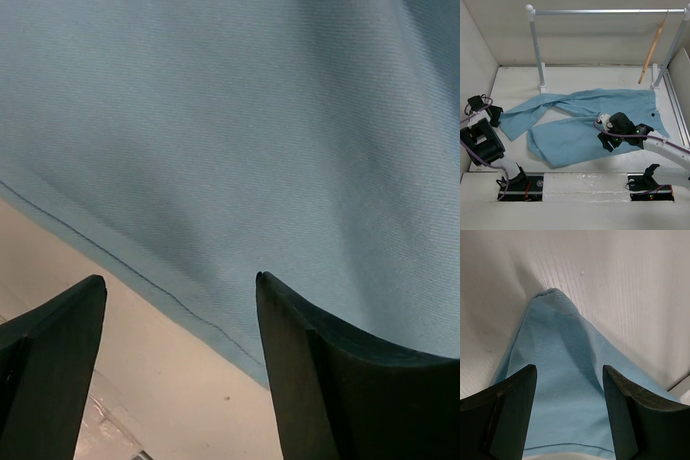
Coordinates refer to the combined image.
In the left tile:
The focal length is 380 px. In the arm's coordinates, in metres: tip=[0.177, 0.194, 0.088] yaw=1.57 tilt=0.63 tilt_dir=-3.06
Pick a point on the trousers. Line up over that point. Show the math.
Trousers: at (221, 124)
Spot straight below the gripper: (191, 241)
Offset right in the picture ≈ 0.016 m
Offset up in the picture ≈ 0.061 m
Picture right, in the arm's axes = (cos(yaw), sin(yaw)) = (cos(1.57), sin(1.57)) = (0.001, 1.000)
Picture up, in the arm's axes = (-sin(yaw), cos(yaw)) = (-1.000, 0.001)
Move = offset right × picture right + offset up × picture up = 0.016 × (0.001, 1.000) + 0.061 × (-1.000, 0.001) = (-0.061, 0.016) m
Target = tip + move = (0.177, 0.194) + (-0.061, 0.016) = (0.116, 0.210) m
Distance to move = √((-0.061)² + 0.016²) = 0.063 m
Lined up before moving (within 0.02 m)? 0.063 ≥ 0.02, so no
